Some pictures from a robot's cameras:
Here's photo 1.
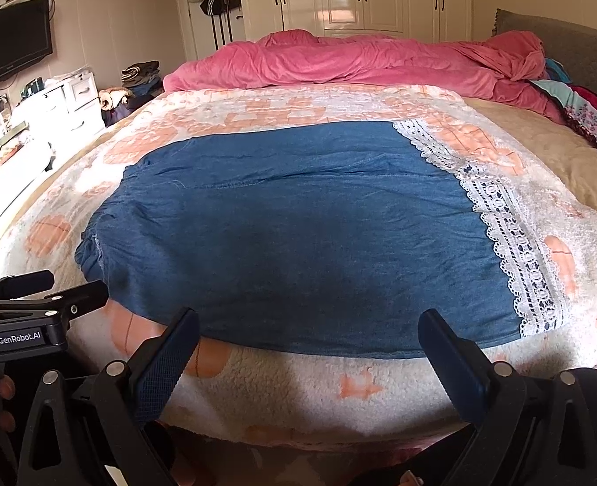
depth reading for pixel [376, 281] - 19.6 cm
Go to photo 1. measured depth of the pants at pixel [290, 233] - 24.0 cm
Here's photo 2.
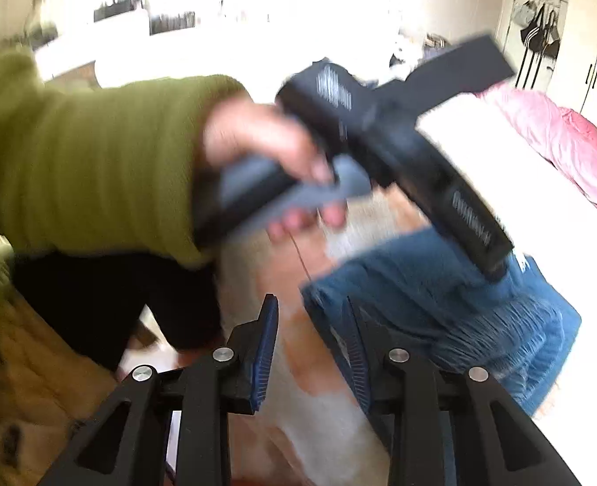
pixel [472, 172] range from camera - 36.8 cm
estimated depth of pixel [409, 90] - 9.0 cm
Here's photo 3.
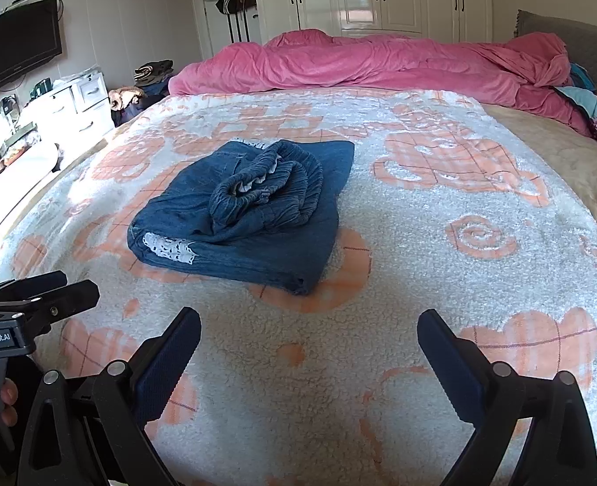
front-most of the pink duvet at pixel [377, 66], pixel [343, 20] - the pink duvet at pixel [377, 66]
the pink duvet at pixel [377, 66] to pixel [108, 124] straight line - 162.4 cm
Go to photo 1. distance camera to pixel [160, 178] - 32.8 cm
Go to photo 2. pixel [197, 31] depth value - 105.5 cm
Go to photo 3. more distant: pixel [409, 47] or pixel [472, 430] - pixel [409, 47]
